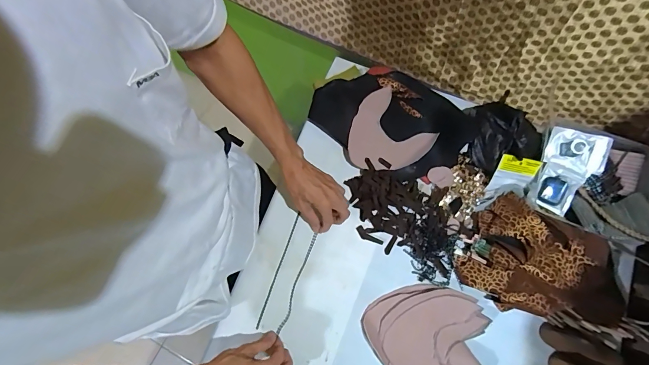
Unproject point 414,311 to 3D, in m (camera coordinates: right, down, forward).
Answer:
(0.164, 0.234, 0.614)

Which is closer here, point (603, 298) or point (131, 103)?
point (131, 103)

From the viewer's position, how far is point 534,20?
23.46 inches

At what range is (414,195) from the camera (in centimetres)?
66.9

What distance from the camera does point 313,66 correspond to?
1062 mm

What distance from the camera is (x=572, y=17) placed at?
56.2 cm

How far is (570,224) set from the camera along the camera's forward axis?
0.60 meters

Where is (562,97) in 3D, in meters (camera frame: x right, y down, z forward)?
(0.504, -0.180, 0.716)

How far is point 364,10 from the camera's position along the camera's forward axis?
2.492 feet

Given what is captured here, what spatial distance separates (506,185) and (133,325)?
62.3 cm

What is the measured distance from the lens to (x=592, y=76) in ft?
2.10

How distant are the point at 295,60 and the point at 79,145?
3.108ft

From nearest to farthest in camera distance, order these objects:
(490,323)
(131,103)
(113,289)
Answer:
1. (131,103)
2. (113,289)
3. (490,323)

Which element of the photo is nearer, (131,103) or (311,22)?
(131,103)

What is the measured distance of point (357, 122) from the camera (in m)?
0.69

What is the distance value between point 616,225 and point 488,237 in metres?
0.21

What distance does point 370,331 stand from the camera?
609mm

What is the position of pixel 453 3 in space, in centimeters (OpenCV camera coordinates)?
(24.3, -33.6, 63.6)

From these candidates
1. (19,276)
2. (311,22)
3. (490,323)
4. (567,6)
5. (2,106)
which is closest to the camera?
(2,106)

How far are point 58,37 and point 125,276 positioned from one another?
188 mm

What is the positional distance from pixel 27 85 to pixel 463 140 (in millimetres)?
648

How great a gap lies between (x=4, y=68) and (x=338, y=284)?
0.56 m

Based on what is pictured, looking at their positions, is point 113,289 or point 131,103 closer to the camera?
point 131,103
